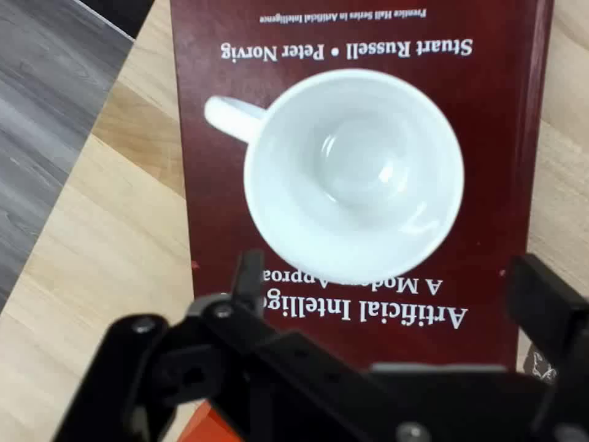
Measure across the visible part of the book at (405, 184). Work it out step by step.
Actual size ≈ 19.3 cm
Edge pixels: (185, 184), (531, 184)
Size in the image = 531 − 185 = 346 px
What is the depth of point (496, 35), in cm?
22.4
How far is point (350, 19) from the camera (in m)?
0.234
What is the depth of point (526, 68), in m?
0.225
